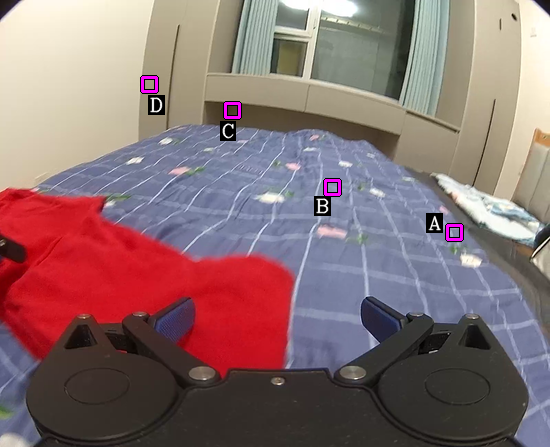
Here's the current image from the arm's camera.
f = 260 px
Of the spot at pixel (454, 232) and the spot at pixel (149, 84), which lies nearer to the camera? The spot at pixel (454, 232) is in front.
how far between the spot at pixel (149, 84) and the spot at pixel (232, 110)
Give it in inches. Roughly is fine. About 27 in apart.
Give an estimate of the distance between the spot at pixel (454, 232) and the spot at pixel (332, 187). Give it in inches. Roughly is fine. Just about 10 in.
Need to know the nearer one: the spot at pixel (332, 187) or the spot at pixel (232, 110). Pretty sure it's the spot at pixel (332, 187).
